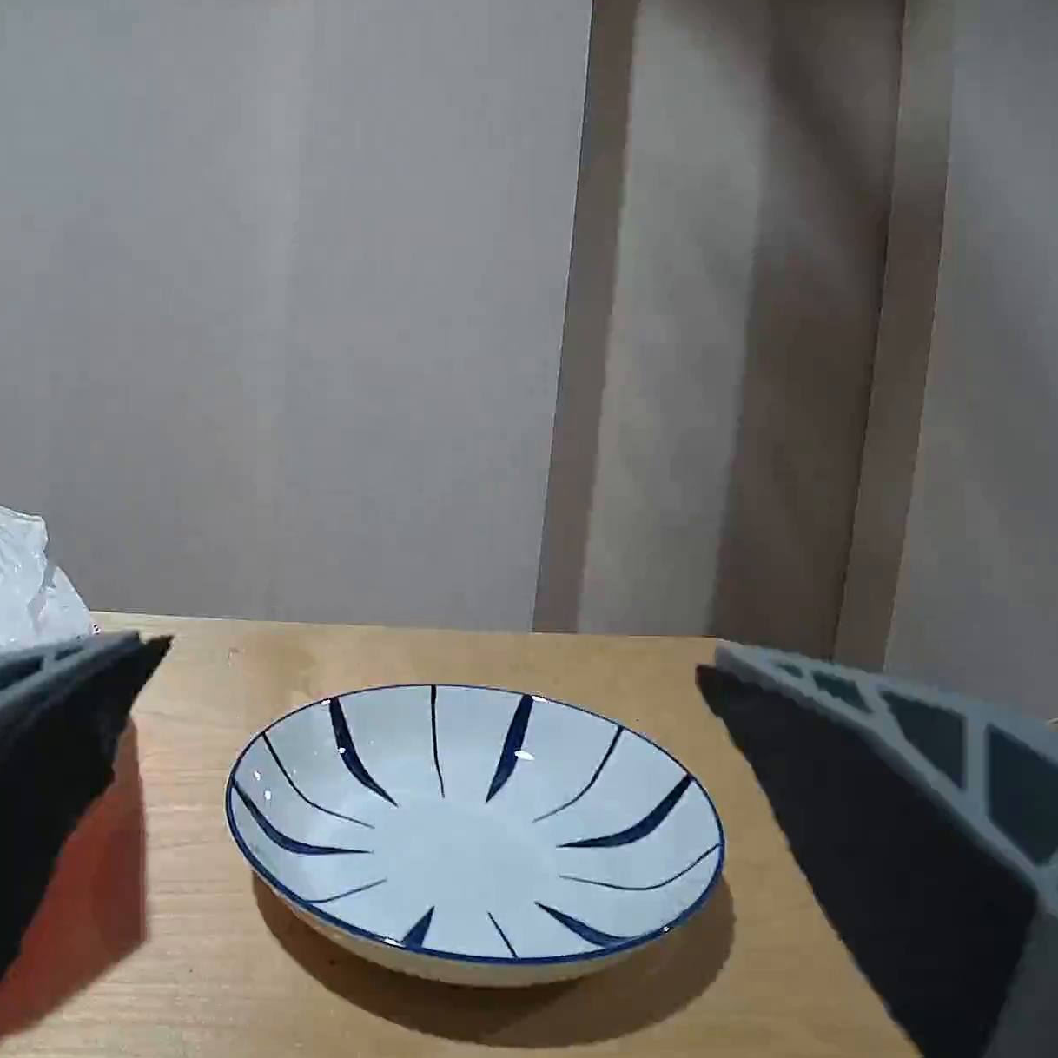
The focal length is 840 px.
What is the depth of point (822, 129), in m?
1.85
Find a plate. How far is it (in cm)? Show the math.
Location: (465, 834)
Edges: (225, 799), (720, 870)
Apparent size = √((720 - 225)² + (870 - 799)²) = 500 px
Real size ≈ 19.7 cm
Depth = focal length × real size / apparent size = 840 × 19.7 / 500 = 33.1 cm
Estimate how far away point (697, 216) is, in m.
1.83
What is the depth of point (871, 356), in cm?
194.2
